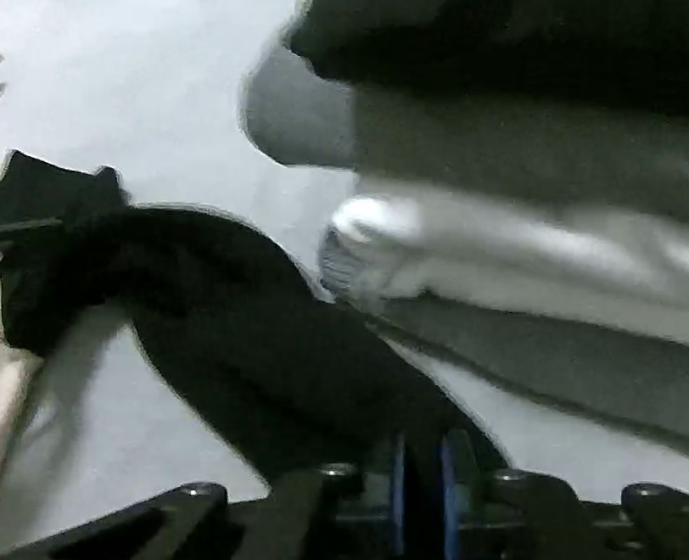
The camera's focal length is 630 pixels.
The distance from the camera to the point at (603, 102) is 0.130 m.
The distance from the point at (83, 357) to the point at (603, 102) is 0.250 m.
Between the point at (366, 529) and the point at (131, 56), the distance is 0.588 m.
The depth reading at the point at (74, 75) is 0.593 m.
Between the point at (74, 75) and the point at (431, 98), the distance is 0.549 m.
